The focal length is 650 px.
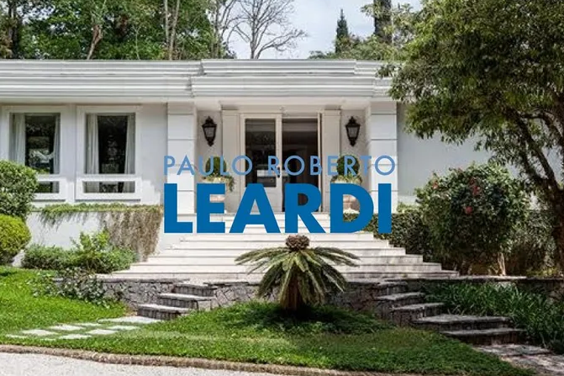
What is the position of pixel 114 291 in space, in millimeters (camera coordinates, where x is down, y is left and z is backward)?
(1622, 2624, -10172)

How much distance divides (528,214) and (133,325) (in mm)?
7183

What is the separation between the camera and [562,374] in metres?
6.57

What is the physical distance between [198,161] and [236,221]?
2.78 meters

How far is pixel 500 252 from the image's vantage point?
11.0 meters

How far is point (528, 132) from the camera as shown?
8487mm

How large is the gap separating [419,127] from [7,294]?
6588 mm

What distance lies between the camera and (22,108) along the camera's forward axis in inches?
564

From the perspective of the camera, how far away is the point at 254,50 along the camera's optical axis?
30.4 metres

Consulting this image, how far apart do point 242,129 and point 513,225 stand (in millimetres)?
6819

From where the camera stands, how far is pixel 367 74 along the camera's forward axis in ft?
46.6

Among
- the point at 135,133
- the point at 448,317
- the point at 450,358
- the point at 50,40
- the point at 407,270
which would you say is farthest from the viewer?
the point at 50,40

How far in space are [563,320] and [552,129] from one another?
245 cm

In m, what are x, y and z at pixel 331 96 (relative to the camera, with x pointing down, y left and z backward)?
(-1.94, -1.05, -13.81)

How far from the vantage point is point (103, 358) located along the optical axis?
21.5ft

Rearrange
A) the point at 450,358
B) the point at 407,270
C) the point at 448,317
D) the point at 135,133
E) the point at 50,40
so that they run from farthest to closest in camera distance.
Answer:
the point at 50,40 → the point at 135,133 → the point at 407,270 → the point at 448,317 → the point at 450,358

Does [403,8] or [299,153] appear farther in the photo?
[299,153]

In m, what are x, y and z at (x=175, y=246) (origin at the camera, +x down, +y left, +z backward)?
(1.08, 1.96, -11.94)

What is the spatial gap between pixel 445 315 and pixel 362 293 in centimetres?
120

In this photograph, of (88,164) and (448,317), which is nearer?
(448,317)

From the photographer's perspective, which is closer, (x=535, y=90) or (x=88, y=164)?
(x=535, y=90)

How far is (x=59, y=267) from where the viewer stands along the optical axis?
12.2 m

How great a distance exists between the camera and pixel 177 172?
13903 mm
